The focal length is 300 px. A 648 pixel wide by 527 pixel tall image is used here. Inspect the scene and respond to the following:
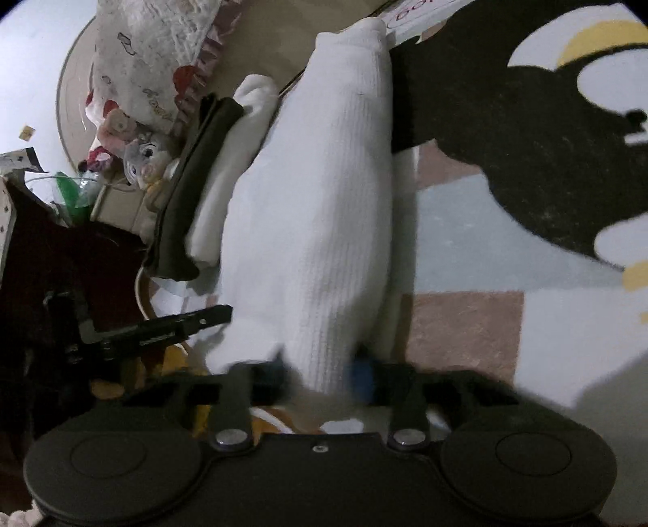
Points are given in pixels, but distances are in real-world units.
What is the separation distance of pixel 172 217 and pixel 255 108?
0.868 feet

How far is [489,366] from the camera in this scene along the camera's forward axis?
0.095m

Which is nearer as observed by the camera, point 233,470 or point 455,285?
point 233,470

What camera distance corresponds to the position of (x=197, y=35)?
41.4 cm

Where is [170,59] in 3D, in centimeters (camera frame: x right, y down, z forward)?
(-34.5, -50.3, 48.4)

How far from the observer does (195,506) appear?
0.036 meters

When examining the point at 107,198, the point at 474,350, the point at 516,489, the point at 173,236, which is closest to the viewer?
the point at 516,489

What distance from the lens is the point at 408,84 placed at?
0.193 m

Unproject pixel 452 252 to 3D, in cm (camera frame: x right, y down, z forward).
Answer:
(5.8, -1.2, 12.4)

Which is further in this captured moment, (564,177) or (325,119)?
(325,119)

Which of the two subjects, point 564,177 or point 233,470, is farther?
point 564,177

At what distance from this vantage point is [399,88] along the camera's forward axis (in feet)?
0.659

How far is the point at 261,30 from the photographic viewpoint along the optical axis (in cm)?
41.0

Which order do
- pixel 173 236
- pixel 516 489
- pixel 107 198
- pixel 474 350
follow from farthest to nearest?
pixel 107 198 > pixel 173 236 > pixel 474 350 > pixel 516 489

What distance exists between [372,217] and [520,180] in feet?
0.232

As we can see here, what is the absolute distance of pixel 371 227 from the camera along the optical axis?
13.1 centimetres

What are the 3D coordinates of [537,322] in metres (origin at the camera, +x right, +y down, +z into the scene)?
(0.076, 0.015, 0.084)

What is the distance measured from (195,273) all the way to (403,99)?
1.314 feet

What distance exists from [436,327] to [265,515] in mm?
105

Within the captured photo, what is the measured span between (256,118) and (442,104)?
43.9 centimetres

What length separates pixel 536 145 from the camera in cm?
9.8

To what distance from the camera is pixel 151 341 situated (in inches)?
9.00

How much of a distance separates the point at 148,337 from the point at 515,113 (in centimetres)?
30.6
